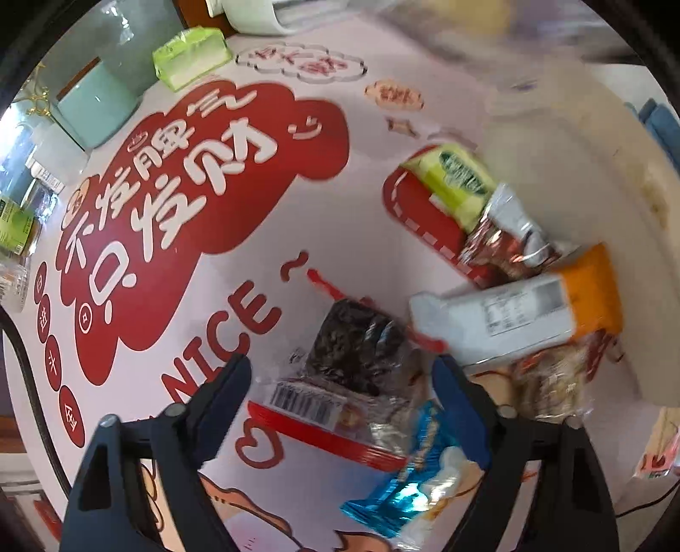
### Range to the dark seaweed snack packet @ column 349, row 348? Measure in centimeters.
around 11.4 cm

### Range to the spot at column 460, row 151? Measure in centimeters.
around 14.2 cm

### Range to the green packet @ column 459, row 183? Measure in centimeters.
around 13.7 cm

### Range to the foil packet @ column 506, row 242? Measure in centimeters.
around 12.0 cm

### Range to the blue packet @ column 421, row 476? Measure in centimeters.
around 8.9 cm

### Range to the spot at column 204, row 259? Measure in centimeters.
around 15.2 cm

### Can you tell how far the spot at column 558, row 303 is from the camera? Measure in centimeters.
around 9.6 cm

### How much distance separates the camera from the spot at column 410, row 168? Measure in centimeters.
around 15.6 cm

